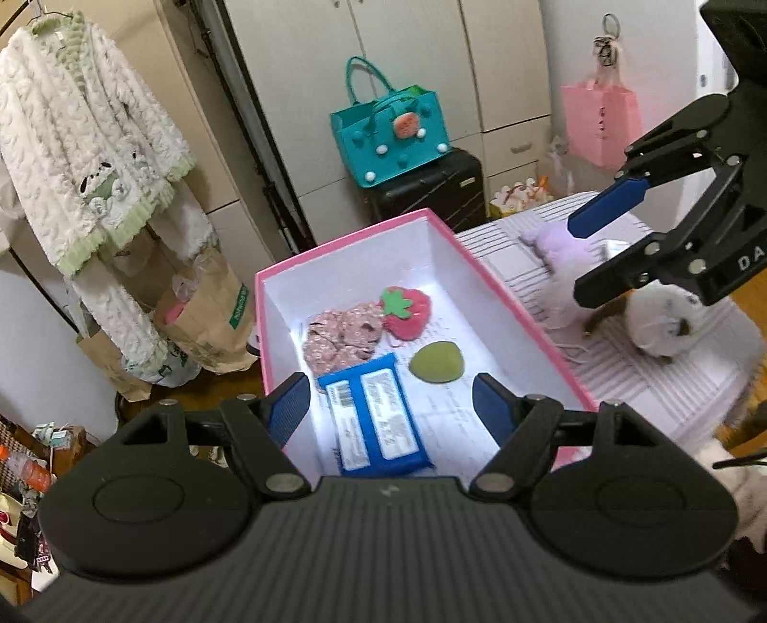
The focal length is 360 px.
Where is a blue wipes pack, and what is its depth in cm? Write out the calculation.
Pixel: (377, 433)
Edge pixels: (336, 434), (409, 410)
Apparent span = sqrt((409 - 336)^2 + (434 - 410)^2) = 77 px
Actual span: about 7.1 cm
Distance from the camera = focal length * actual span / apparent span = 360 * 7.1 / 77 = 33.2 cm
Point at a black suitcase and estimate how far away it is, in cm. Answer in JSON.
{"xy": [448, 184], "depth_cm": 98.2}
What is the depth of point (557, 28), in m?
0.90
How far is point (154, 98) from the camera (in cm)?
73.1
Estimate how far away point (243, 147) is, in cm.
115.9
